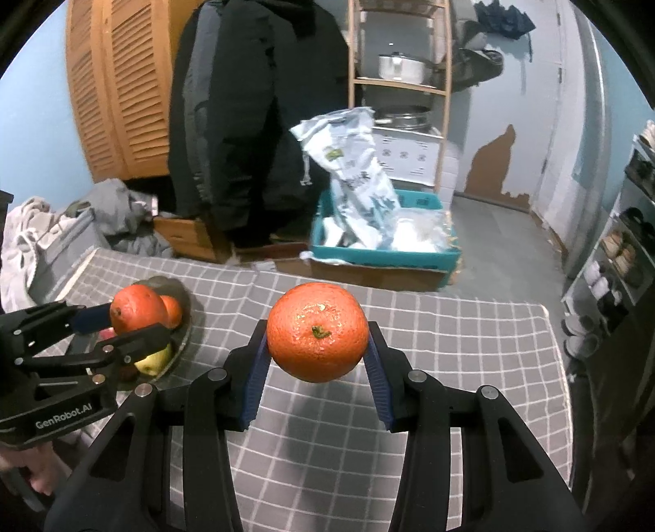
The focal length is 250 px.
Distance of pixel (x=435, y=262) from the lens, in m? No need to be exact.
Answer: 0.54
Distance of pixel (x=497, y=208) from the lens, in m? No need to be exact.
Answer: 1.37
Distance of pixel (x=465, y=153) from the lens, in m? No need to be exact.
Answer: 1.27
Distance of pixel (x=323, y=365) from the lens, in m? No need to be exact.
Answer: 0.09
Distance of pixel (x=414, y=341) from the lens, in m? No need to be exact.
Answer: 0.36
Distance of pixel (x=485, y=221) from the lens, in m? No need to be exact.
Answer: 1.25
